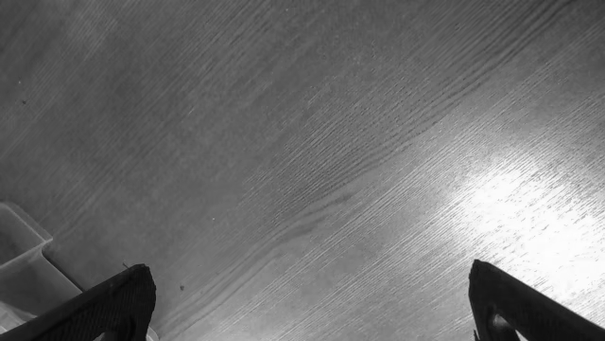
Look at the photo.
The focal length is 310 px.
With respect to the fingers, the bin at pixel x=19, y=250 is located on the left.
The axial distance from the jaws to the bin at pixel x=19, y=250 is 19 centimetres.
